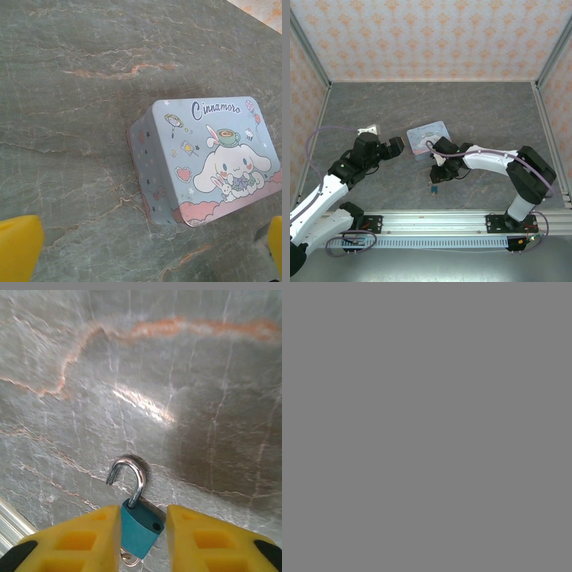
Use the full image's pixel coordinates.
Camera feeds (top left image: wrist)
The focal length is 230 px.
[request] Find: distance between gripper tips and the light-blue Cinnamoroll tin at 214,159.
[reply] 16.7 centimeters
